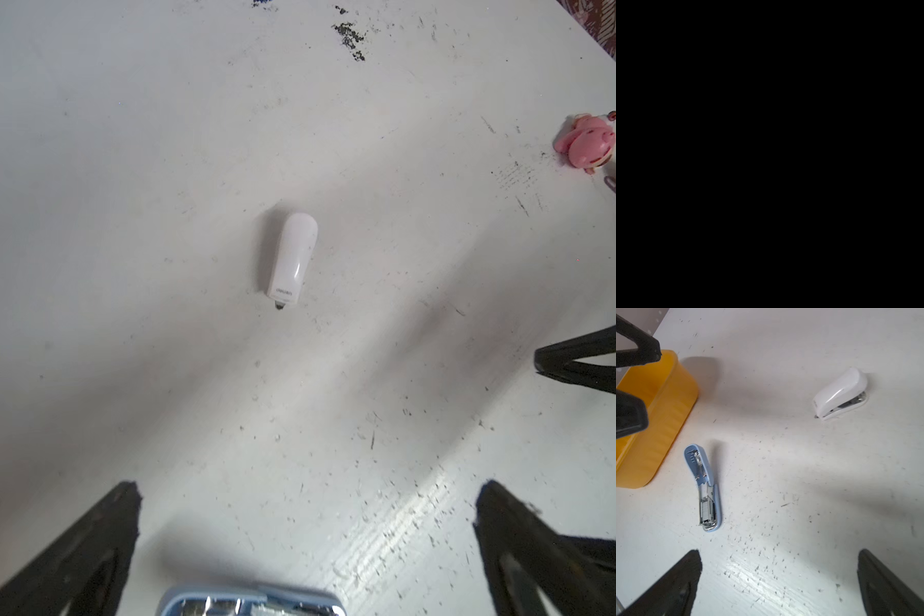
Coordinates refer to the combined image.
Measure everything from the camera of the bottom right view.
How should the TCP move, along its own three axes, to reach the white stapler at pixel (840, 393)?
Right by 2.7 inches, up by 2.5 inches, forward by 5.2 inches.
Where's the staples at pixel (708, 511) relative to the claw, left or right?
Left.
Measure how far the blue stapler at pixel (704, 489) is from the gripper's fingertips.
Approx. 6.8 inches.
how far is the staples at pixel (708, 511) in front of gripper along the direction its pointing
Approx. 4.3 inches.
